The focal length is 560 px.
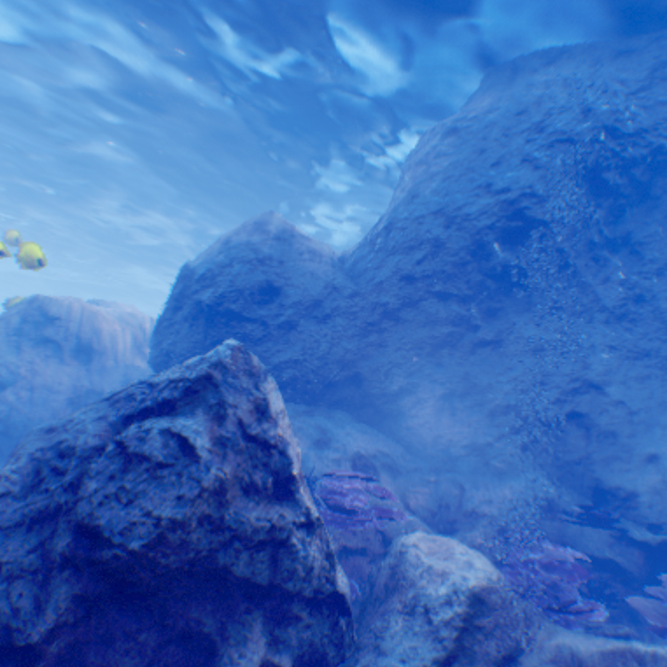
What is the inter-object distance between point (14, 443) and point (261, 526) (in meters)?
8.80

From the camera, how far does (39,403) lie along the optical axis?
11967mm

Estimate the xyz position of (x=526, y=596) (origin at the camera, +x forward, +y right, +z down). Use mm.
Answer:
(7366, 2589, 3514)

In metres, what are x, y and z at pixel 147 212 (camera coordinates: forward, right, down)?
(25.99, -8.37, -5.50)

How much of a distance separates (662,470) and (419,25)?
961cm

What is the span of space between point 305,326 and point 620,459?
19.6 feet

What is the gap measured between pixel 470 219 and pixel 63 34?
1107 centimetres

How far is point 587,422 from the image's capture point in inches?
377

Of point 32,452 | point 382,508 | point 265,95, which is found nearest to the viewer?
point 32,452

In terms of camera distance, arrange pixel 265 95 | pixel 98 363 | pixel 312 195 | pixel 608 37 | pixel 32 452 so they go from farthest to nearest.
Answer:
pixel 312 195 → pixel 265 95 → pixel 98 363 → pixel 608 37 → pixel 32 452

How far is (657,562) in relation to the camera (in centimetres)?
853

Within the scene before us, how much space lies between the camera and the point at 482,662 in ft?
18.7

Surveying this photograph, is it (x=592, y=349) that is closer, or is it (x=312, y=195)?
(x=592, y=349)

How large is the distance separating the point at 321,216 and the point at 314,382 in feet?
44.4

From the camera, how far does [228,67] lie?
14.0 meters

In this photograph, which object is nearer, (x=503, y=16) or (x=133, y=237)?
(x=503, y=16)

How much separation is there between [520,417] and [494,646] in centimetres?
450

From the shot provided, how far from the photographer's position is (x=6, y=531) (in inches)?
192

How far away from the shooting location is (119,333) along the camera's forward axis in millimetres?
13956

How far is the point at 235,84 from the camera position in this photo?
14.7m

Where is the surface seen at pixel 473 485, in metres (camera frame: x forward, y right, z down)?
(9.29, 2.37, 2.56)

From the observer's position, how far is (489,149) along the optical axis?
1041 centimetres
